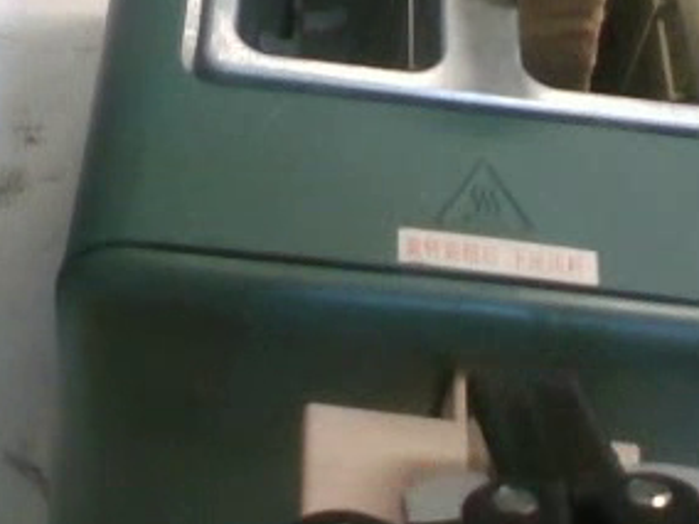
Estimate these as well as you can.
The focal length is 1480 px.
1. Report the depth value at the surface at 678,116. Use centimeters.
24.4 centimeters.
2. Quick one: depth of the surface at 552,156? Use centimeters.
23.5 centimeters.
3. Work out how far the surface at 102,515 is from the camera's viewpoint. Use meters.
0.269 meters.
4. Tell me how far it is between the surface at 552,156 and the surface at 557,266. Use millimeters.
22 millimeters.
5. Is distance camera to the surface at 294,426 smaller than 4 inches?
No.
